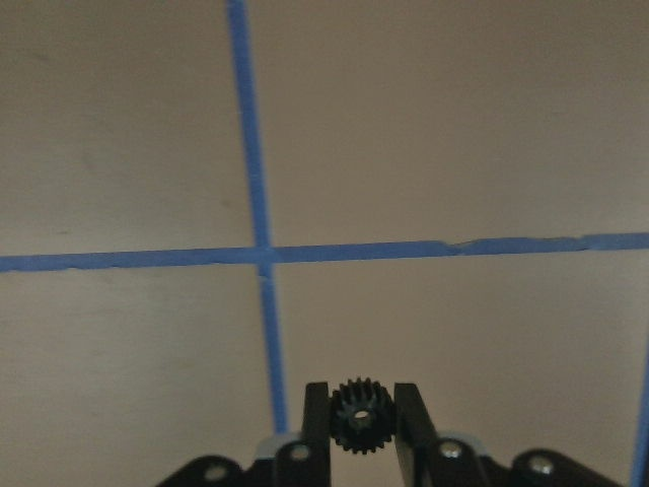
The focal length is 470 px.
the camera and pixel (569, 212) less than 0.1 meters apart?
No

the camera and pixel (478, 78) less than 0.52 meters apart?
Yes

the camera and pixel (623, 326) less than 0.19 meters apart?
No

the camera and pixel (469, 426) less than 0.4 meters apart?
Yes

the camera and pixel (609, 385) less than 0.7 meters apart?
Yes

